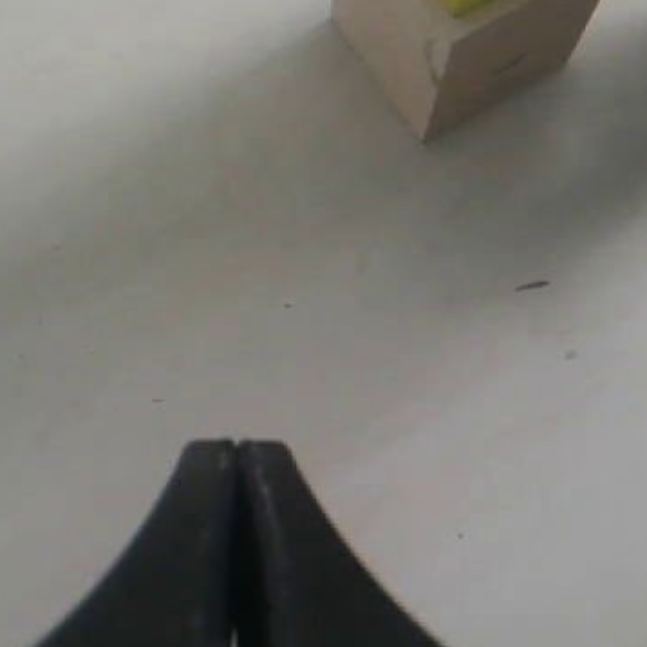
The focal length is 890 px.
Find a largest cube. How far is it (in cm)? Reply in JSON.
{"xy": [445, 65], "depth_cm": 34.1}
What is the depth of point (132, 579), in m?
0.082
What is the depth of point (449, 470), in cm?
35.1
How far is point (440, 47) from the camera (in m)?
0.336
